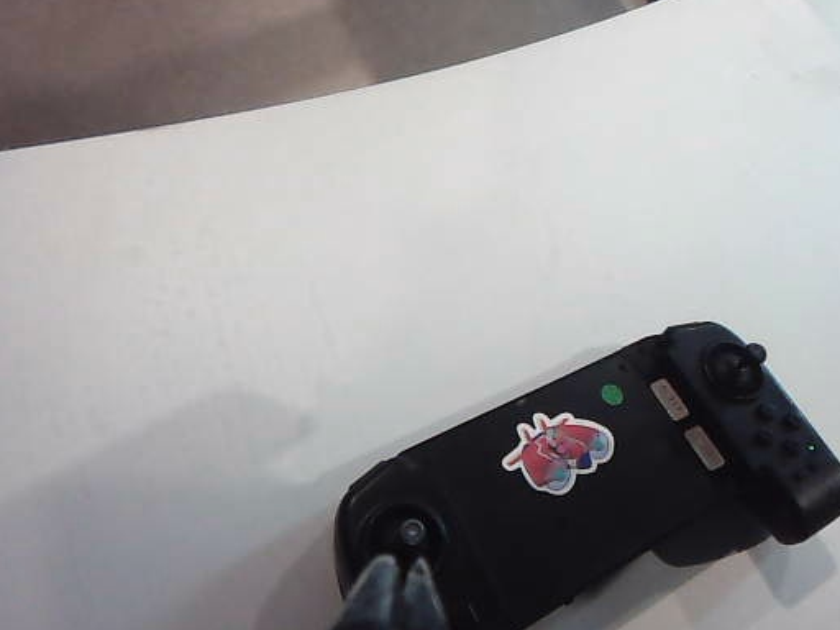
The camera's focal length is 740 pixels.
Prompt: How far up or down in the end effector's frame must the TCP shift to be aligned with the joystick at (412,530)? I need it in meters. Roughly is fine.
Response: The TCP, moving up or down in the gripper's own frame to center on the joystick at (412,530), needs to go 0.13 meters down.

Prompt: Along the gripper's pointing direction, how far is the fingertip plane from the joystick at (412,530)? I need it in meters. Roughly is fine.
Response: The approach-axis offset between the TCP and the joystick at (412,530) is 0.13 meters.

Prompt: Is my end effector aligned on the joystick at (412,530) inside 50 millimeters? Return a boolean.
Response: False

